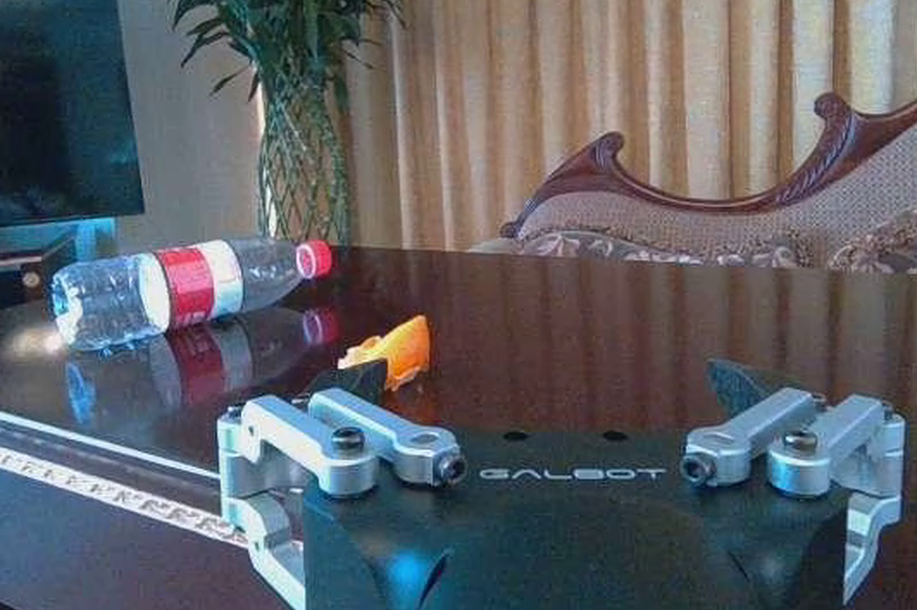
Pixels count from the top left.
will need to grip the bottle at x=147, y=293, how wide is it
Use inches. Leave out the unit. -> 2.3
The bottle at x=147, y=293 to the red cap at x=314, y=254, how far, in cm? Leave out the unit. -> 13.8
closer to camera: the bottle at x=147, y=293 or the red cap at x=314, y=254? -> bottle
